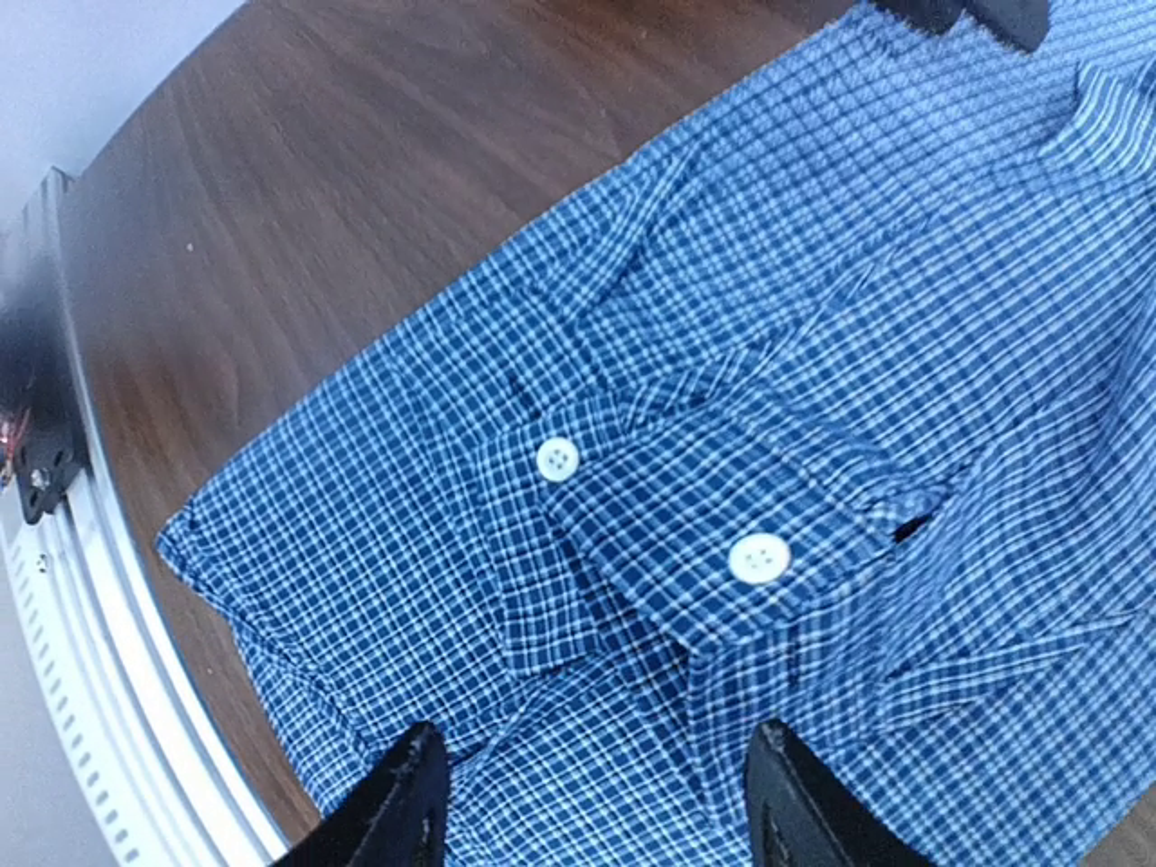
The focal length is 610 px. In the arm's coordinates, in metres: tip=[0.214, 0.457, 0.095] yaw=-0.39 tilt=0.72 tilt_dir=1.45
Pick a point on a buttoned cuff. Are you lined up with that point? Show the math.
Buttoned cuff: pixel (723, 524)
Spot straight below the gripper: (651, 697)
Gap right in the image ≈ 0.021 m
Gap up in the image ≈ 0.046 m
Image right, in the arm's axes = (cos(yaw), sin(yaw)) = (cos(-0.39), sin(-0.39)) = (0.925, -0.380)
Image up, in the arm's axes = (-sin(yaw), cos(yaw)) = (0.380, 0.925)
Move = gap right × image right + gap up × image up = 0.021 × (0.925, -0.380) + 0.046 × (0.380, 0.925) = (0.037, 0.035) m
Goal = tip + move = (0.214, 0.457) + (0.037, 0.035) = (0.251, 0.492) m
Distance to move = √(0.037² + 0.035²) = 0.051 m
Lined up (within 0.02 m)? 0.051 ≥ 0.02, so no
